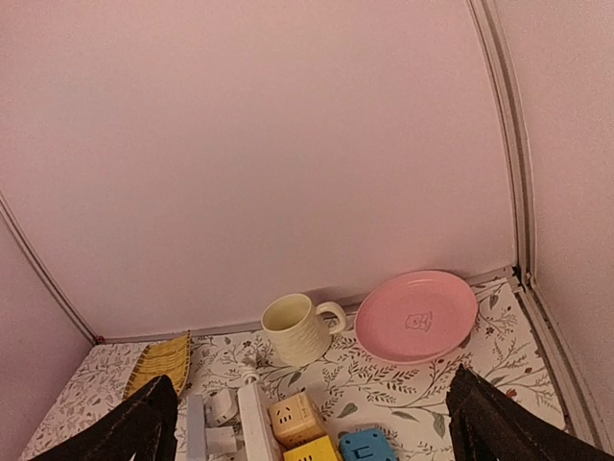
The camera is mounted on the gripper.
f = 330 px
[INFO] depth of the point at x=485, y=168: 45.3 cm
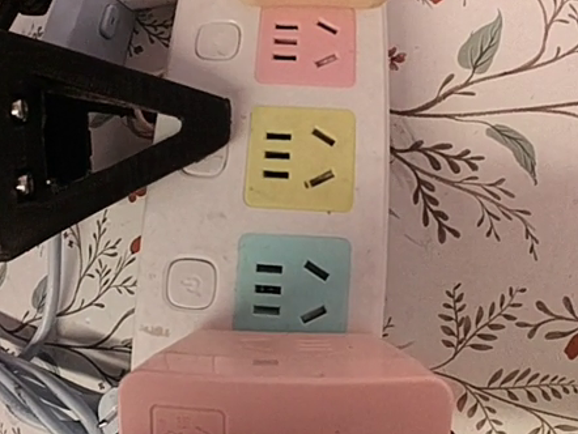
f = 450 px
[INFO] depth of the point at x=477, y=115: 16.0 cm
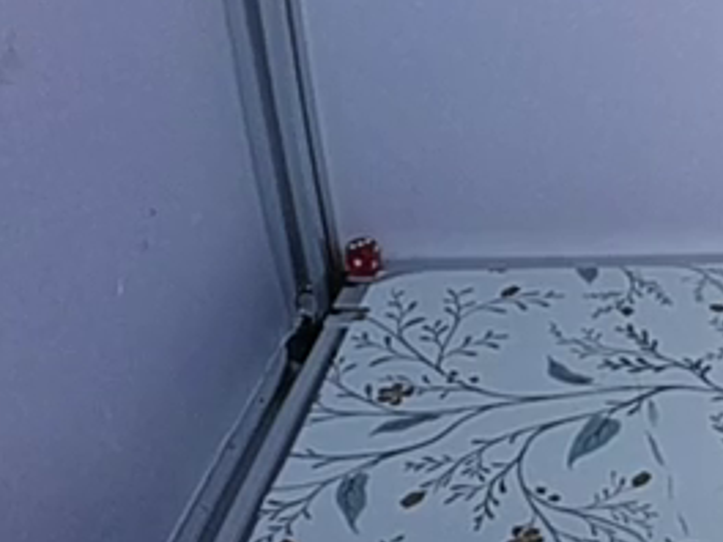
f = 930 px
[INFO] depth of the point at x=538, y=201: 50.4 cm
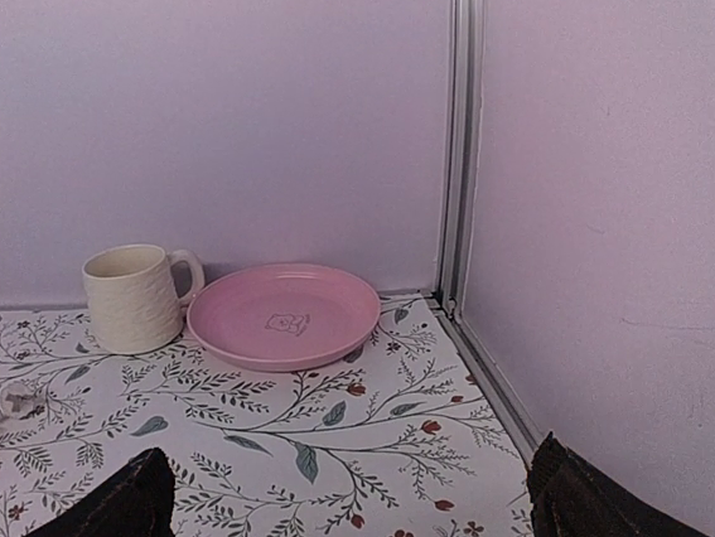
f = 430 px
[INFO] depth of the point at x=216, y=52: 41.1 cm
